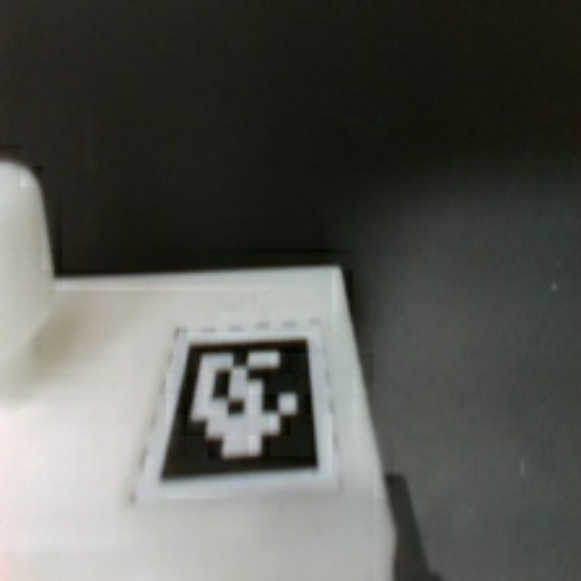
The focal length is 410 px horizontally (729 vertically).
> 2 inches — is the surface at [6, 53] closer than that to the camera? Yes or no?
No
> 1.7 inches — is the surface at [530, 224] closer than that to the camera? Yes or no?
No
> 2 inches — is the surface at [499, 377] closer than that to the camera? Yes or no?
No
